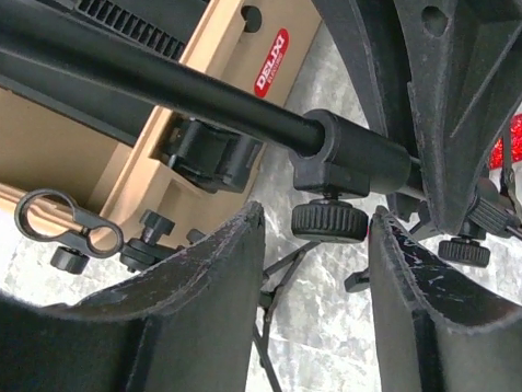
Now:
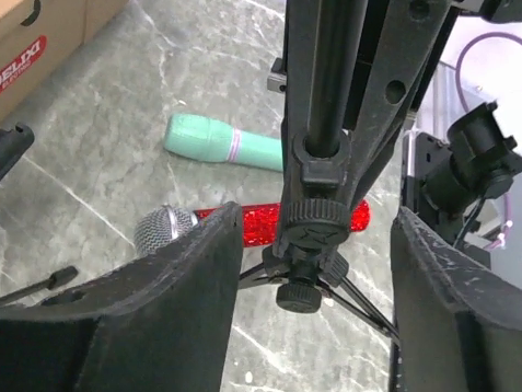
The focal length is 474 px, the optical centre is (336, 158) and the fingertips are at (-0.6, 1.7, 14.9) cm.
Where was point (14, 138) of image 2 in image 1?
[249, 136]
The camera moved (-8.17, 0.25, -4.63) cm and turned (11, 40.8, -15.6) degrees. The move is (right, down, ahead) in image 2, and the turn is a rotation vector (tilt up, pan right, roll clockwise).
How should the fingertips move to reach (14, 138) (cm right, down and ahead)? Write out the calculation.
Match in image 1: (249, 136)
Lens distortion: small
With the camera's turn undone = (249, 136) rotated by (-11, -40.8, 15.6) degrees = (-248, 143)
Disparity in x = -248 − 14 = -262 px
Pixels from centre = -248 − 336 = -584 px
Depth = (focal length × move right − pixels from centre × move ahead) ÷ disparity = (474 × (-8.17) − (-584) × (-4.63)) ÷ (-262) = (-3872.58 − 2703.92) ÷ (-262) = -6576.5 ÷ (-262) = 25.1 cm
Right of the camera ≈ -17.3 cm
Down from the camera ≈ -1.1 cm
Offset = (right, down, depth) − fingertips = (-17.3, -1.1, 25.1) − (-0.6, 1.7, 14.9) = (-16.7, -2.8, 10.2) cm
Would closing now pinch that exact spot? no
